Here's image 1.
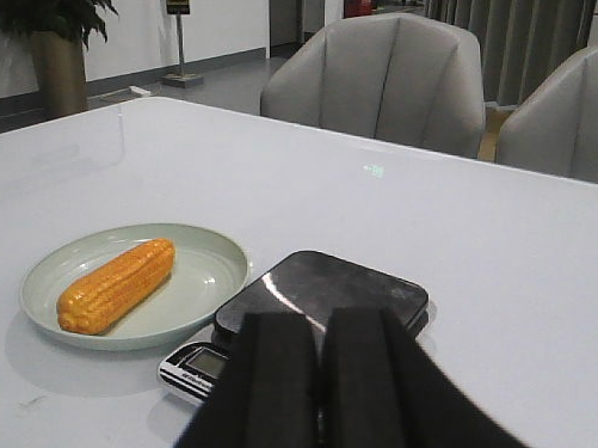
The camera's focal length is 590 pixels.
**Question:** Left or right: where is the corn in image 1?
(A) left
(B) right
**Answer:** A

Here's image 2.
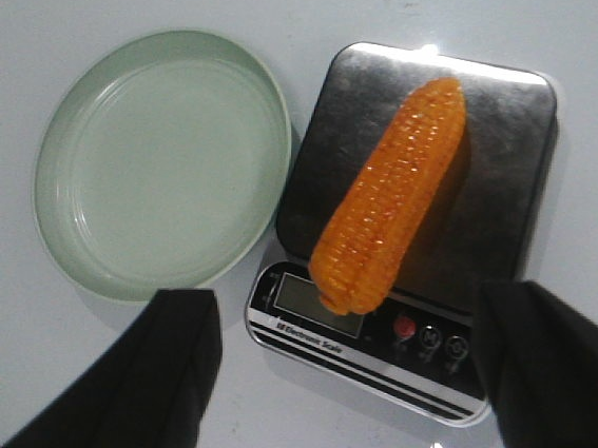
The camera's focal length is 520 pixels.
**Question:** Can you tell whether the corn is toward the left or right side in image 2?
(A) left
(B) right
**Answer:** B

